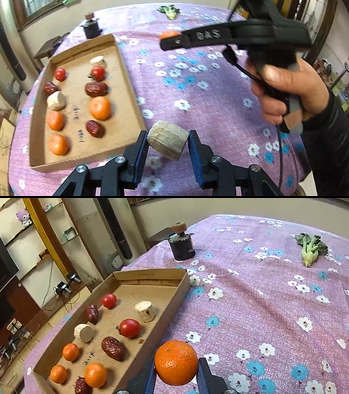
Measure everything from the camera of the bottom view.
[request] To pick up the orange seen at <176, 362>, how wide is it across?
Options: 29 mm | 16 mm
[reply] 29 mm
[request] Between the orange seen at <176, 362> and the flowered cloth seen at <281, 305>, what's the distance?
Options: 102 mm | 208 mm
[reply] 208 mm
